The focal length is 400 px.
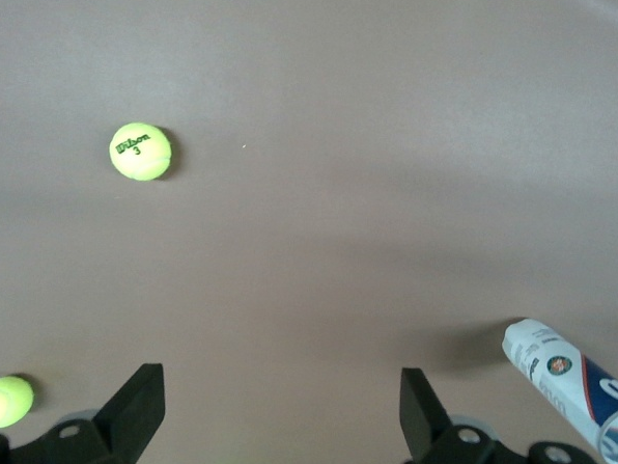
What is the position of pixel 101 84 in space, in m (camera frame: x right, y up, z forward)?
(-0.259, 0.183, 0.499)

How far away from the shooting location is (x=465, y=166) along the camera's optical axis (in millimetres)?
543

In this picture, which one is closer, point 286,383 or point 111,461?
point 111,461

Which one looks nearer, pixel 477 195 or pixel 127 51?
pixel 127 51

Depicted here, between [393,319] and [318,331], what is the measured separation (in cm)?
11.2

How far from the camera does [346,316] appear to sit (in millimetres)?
589

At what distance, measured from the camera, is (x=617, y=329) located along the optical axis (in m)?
0.615

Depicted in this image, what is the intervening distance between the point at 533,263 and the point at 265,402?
1.484 feet

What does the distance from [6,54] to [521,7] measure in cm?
63.2

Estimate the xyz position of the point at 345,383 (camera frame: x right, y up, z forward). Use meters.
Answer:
(0.057, -0.234, 0.617)

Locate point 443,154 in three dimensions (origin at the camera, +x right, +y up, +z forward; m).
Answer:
(0.179, 0.104, 0.537)

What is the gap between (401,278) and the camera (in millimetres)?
579

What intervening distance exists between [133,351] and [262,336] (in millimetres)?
193

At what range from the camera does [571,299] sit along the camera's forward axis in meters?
0.599

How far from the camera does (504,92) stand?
0.521 meters

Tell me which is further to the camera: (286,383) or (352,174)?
(286,383)

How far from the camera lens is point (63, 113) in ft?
1.658

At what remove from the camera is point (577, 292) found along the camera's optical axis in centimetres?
59.6

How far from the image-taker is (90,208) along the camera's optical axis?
21.09 inches

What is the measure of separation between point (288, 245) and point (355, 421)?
0.312 meters

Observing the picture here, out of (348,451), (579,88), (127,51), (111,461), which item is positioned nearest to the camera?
(111,461)

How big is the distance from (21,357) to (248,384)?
13.26 inches

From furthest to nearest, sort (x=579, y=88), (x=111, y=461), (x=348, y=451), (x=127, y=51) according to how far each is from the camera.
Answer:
1. (x=348, y=451)
2. (x=579, y=88)
3. (x=127, y=51)
4. (x=111, y=461)
